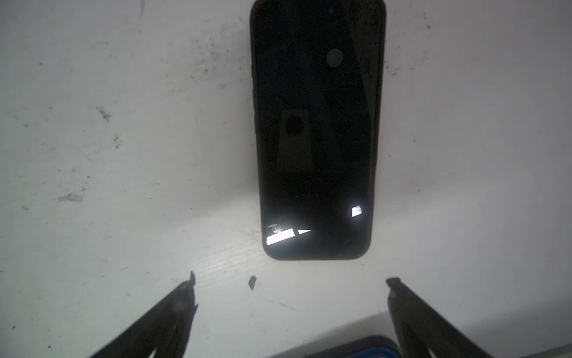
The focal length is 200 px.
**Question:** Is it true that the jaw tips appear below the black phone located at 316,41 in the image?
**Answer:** yes

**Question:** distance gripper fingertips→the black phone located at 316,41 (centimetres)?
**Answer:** 12.9 cm

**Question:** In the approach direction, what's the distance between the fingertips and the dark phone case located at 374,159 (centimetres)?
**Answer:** 6.3 cm

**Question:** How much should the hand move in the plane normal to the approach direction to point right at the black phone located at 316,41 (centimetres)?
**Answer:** right: 1.6 cm, up: 10.2 cm

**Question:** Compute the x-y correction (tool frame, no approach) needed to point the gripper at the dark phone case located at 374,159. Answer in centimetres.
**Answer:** right: 5.7 cm, up: 3.8 cm

